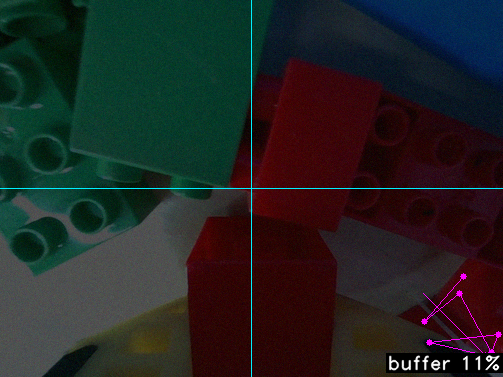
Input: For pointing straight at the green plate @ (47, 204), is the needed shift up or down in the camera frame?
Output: up
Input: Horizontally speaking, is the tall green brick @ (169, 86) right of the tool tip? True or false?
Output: False
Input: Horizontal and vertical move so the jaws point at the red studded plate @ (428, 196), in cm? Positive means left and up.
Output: -4, 4
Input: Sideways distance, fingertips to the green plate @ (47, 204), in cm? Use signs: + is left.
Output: 5
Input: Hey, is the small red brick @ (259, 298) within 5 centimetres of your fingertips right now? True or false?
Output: True
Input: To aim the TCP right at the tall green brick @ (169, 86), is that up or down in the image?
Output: up
